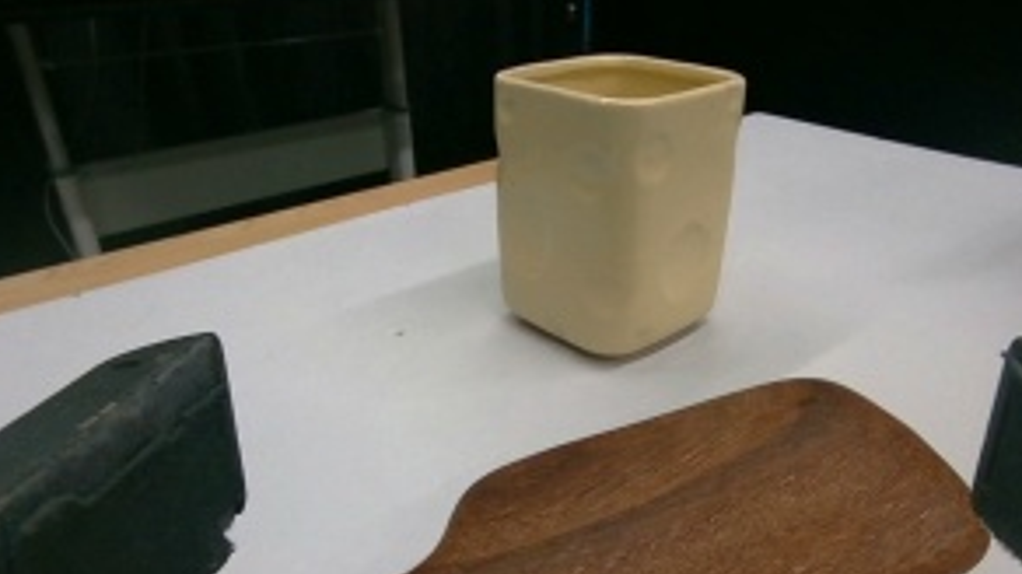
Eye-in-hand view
**Question:** How wide is the cup, for grasping purposes in m? Digits only.
**Answer:** 0.099

**Question:** How far is the cup @ (614, 120) away from the brush @ (701, 551) in m? Digits only.
**Answer:** 0.166

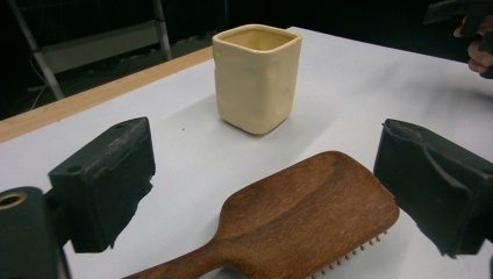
**Question:** How far is the brush @ (300, 217) away from the cup @ (249, 71) in m? Digits only.
**Answer:** 0.158

